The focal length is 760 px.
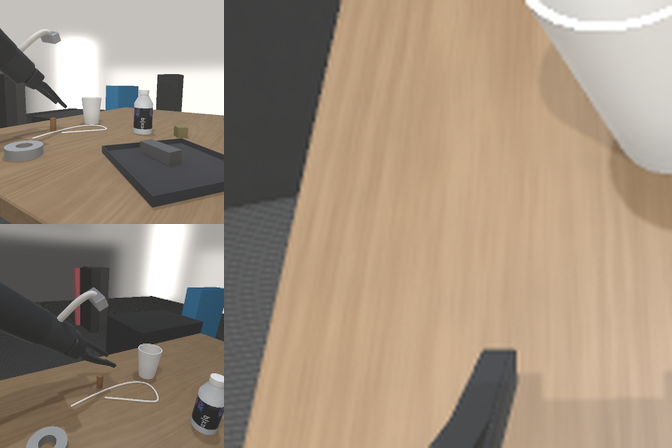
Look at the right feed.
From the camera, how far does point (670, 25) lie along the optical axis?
21.0 cm

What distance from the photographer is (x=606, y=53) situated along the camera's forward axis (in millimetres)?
224

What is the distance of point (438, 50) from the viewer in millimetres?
379

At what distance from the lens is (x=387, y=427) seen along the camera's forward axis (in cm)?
28.8

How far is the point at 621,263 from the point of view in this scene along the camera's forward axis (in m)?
0.279
